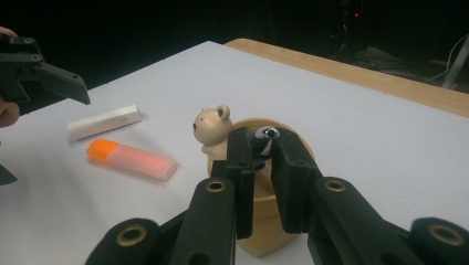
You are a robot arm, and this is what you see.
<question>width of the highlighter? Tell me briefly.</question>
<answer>1.1 inches or so.</answer>
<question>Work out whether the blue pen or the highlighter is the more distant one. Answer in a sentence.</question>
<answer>The highlighter is the more distant one.</answer>
